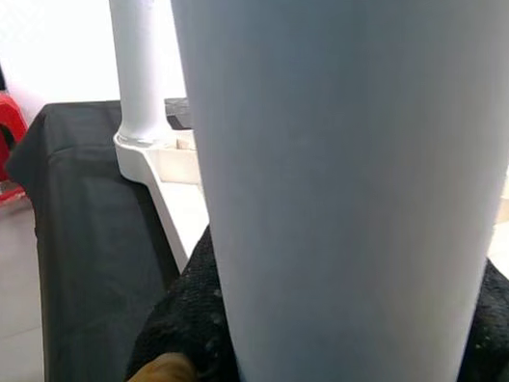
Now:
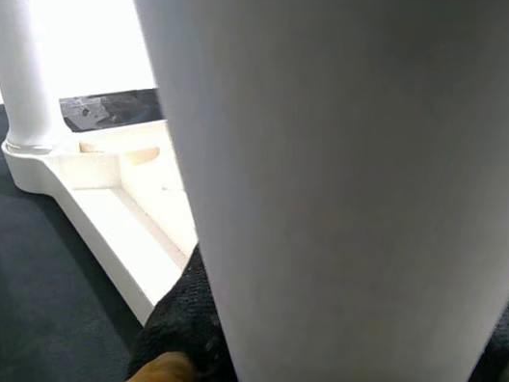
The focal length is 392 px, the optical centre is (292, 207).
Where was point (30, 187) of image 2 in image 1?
[131, 175]
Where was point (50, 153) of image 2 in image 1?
[150, 147]
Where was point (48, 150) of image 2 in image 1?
[149, 144]
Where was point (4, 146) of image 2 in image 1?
[116, 137]
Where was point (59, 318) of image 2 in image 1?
[129, 298]
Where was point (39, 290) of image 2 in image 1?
[118, 270]
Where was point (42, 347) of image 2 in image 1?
[110, 322]
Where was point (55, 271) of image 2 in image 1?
[135, 254]
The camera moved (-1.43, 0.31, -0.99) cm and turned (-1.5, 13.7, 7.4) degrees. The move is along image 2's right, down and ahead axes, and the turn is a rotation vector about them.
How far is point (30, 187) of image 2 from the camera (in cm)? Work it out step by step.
Same point in image 1: (131, 175)
Lens distortion: small
With the camera's turn undone = (131, 175) rotated by (1.5, -13.7, -7.4) degrees = (3, 190)
Parallax in x = 3 - 30 = -27 px
Pixels from centre = 3 - 292 = -289 px
Depth = (focal length · move right - pixels from centre · move ahead) / parallax = (392 · (-1.43) - (-289) · (-0.99)) / (-27) = (-560.56 - 286.11) / (-27) = -846.67 / (-27) = 31.4 cm
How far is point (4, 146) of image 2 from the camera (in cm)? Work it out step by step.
Same point in image 1: (116, 137)
Lens distortion: small
With the camera's turn undone = (116, 137) rotated by (1.5, -13.7, -7.4) degrees = (-24, 148)
Parallax in x = -24 - 4 = -28 px
Pixels from centre = -24 - 292 = -316 px
Depth = (focal length · move right - pixels from centre · move ahead) / parallax = (392 · (-1.43) - (-316) · (-0.99)) / (-28) = (-560.56 - 312.84) / (-28) = -873.4 / (-28) = 31.2 cm
